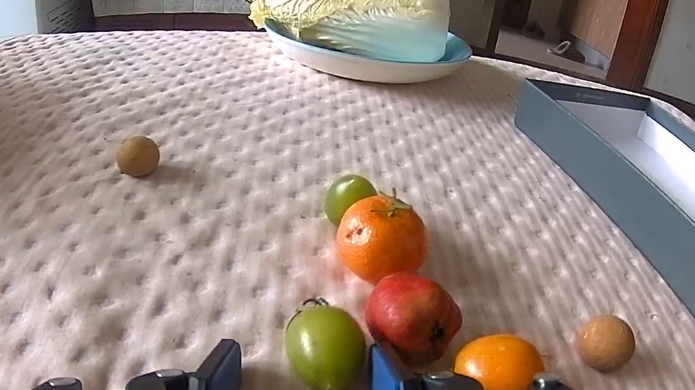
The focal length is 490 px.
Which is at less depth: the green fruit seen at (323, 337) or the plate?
The green fruit is nearer.
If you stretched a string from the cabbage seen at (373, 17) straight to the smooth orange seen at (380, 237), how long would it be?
My estimate is 28.6 centimetres.
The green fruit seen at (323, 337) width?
Somewhere near 3.0 centimetres.
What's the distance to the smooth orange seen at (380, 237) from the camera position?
The camera is 19.6 centimetres from the smooth orange seen at (380, 237).
